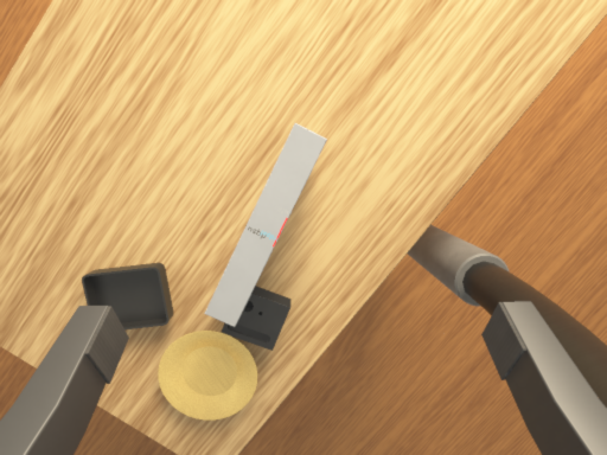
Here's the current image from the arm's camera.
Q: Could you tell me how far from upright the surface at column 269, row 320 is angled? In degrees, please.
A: 89
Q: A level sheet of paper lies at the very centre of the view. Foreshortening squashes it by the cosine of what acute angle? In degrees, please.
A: 11
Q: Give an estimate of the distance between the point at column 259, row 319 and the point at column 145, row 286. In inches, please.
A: 7.7
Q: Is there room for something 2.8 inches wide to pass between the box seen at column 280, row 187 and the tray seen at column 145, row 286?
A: yep
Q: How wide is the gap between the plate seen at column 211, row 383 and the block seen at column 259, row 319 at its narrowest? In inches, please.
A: 0.4
